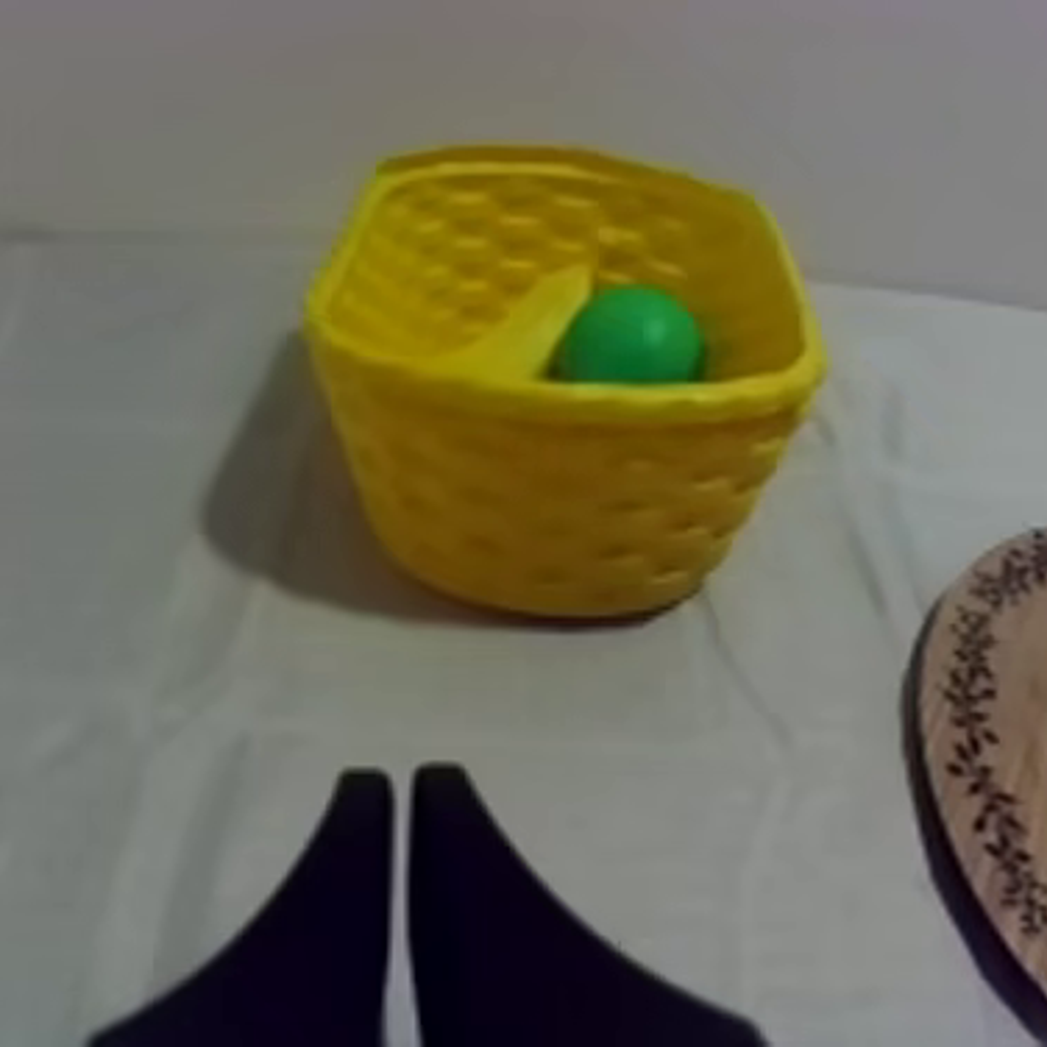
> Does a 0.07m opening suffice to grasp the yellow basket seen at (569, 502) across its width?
nope
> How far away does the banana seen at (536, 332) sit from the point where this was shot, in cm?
around 52.0cm
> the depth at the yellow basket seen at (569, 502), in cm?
around 36.3cm
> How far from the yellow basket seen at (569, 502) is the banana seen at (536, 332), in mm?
around 180mm
